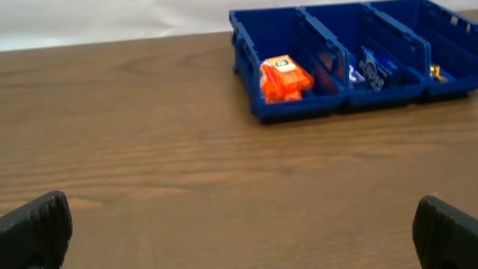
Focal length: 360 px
If the end effector travels 90 cm straight along where it's pointed, does it stop short of the blue pack at [392, 52]? Yes or no?
No

I need to center on the blue pack at [392, 52]. Shift left or right? Reply in plain English.
The blue pack at [392, 52]? right.

Would you say the orange candy is less than 46 cm from the gripper's fingertips? Yes or no?
Yes

